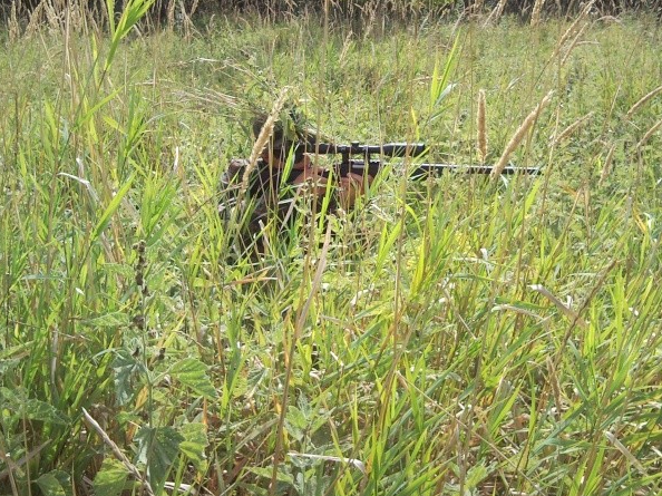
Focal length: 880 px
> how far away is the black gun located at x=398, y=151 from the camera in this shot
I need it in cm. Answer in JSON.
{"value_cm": 295.2}
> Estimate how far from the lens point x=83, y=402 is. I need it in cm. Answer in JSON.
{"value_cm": 178.5}
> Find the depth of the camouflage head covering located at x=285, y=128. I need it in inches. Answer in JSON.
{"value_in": 110.8}
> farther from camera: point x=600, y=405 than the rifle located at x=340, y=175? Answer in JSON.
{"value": false}
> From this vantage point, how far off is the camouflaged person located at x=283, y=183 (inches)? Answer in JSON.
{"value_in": 103.6}
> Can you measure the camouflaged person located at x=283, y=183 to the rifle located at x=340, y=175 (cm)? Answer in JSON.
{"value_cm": 32.1}
